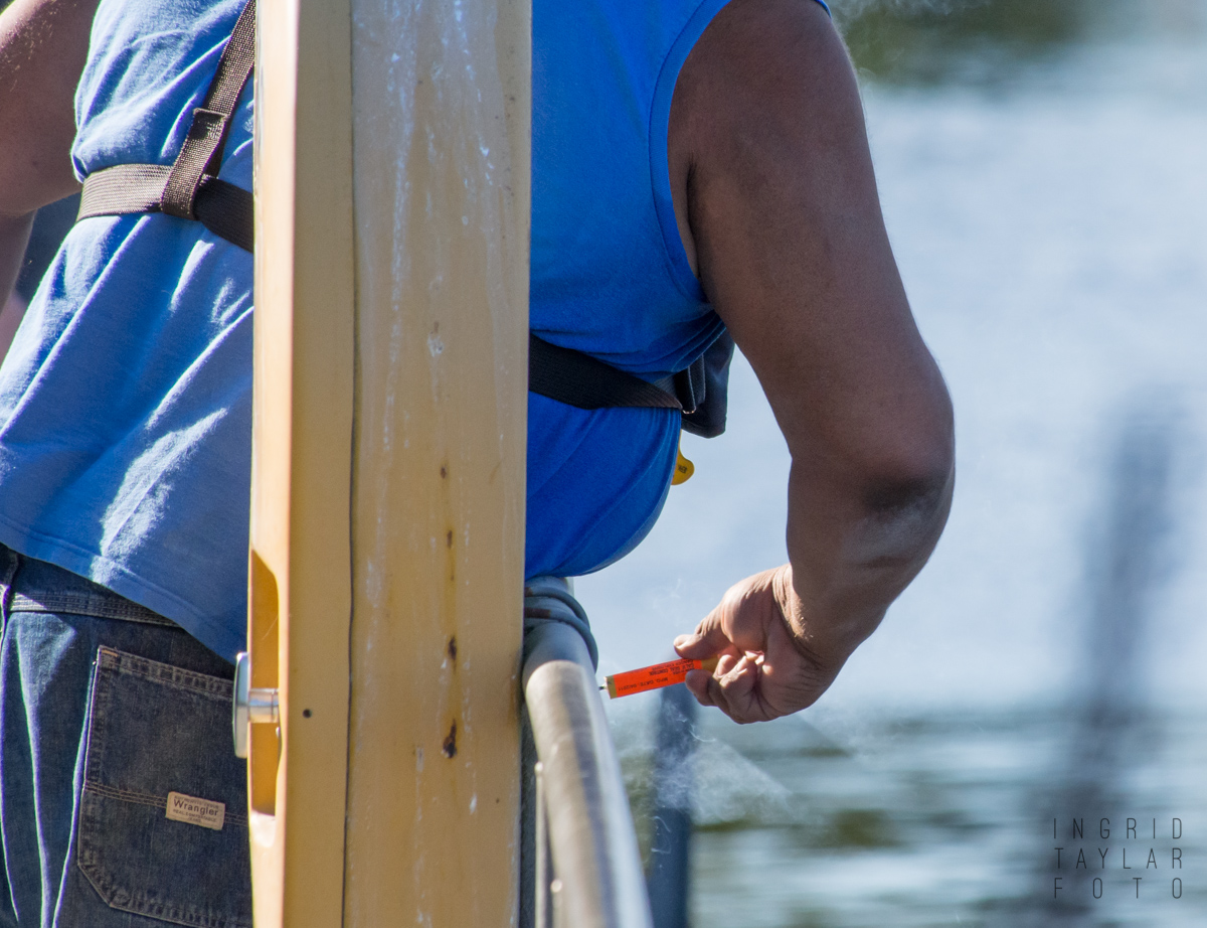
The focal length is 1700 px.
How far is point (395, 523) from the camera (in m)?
0.952
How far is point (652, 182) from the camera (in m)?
1.158
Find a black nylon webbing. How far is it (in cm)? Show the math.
Pixel: (587, 380)
Edges: (529, 362), (682, 408)
Size in the image = √((682 − 529)² + (408 − 362)²) = 160 px
Actual size ≈ 11.4 cm
Depth = focal length × actual size / size in the image = 1700 × 11.4 / 160 = 121.1 cm
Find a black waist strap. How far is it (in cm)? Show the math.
Pixel: (149, 198)
Edges: (83, 184), (251, 214)
Size in the image = √((251 − 83)² + (214 − 184)²) = 171 px
Actual size ≈ 11.8 cm
Depth = focal length × actual size / size in the image = 1700 × 11.8 / 171 = 117.3 cm
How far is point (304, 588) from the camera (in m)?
0.944
